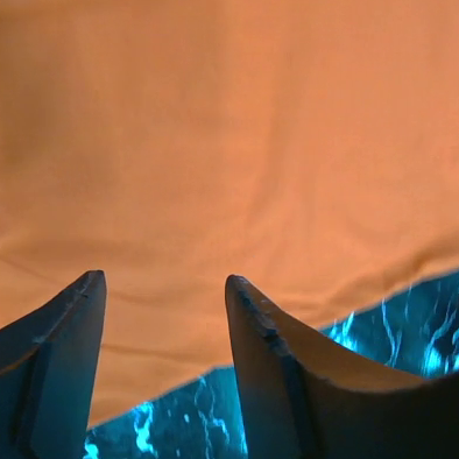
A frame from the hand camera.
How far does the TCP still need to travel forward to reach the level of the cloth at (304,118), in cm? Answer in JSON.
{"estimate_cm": 11.9}
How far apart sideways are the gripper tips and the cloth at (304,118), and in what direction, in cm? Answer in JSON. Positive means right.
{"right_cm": 7.3}
